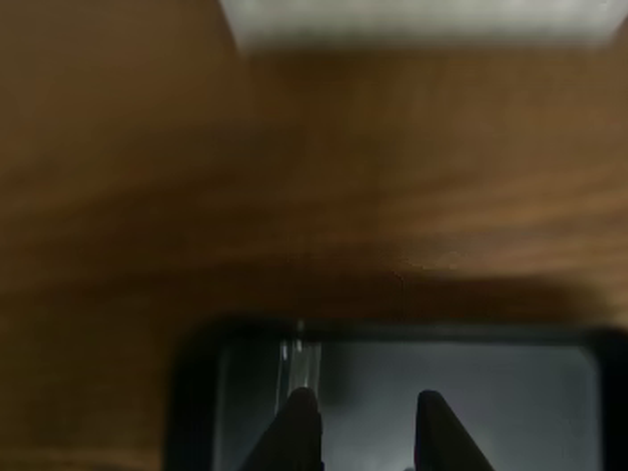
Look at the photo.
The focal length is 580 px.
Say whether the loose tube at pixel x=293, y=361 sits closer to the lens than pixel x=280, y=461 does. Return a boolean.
false
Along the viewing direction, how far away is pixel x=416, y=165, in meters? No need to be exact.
0.27
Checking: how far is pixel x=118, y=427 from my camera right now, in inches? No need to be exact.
10
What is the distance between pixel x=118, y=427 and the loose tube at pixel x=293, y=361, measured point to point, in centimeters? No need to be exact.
8
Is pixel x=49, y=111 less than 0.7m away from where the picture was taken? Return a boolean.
true
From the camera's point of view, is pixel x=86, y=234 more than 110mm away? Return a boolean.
true
